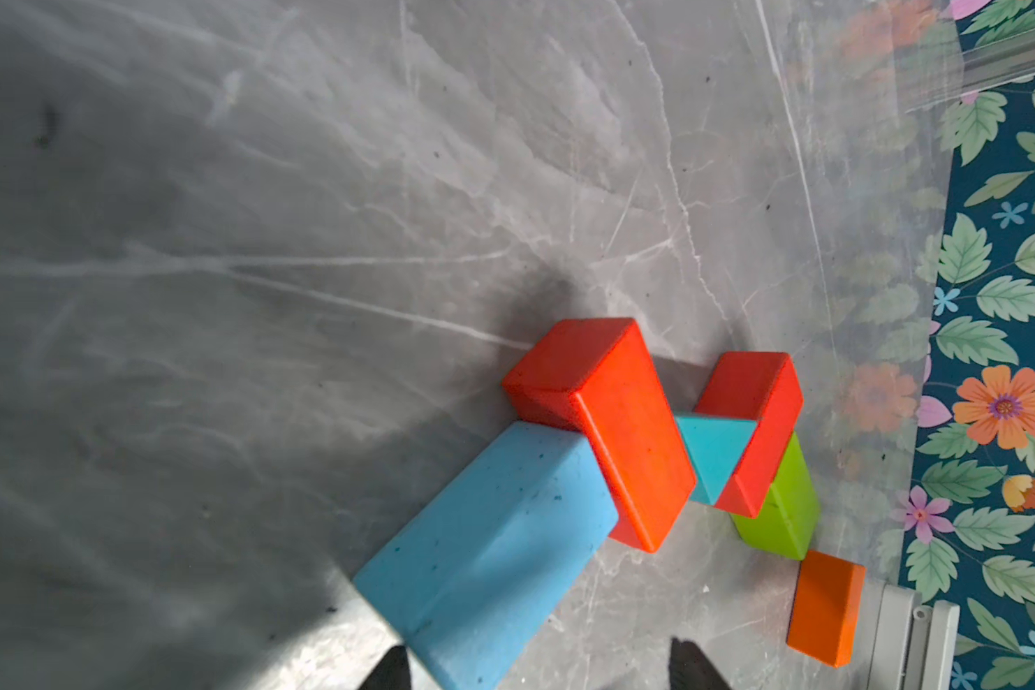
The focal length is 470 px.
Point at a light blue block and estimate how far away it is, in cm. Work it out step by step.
Position in the image: (468, 579)
Edge pixels: (410, 647), (597, 464)
Size in pixels = √((597 − 410)² + (647 − 464)²) = 262 px
Actual size ≈ 5.5 cm
Distance from the camera = focal length × actual size ÷ size in pixels = 470 × 5.5 ÷ 262 = 9.9 cm
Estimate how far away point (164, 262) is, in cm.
8.1
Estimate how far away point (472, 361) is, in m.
0.124
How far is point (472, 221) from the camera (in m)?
0.120
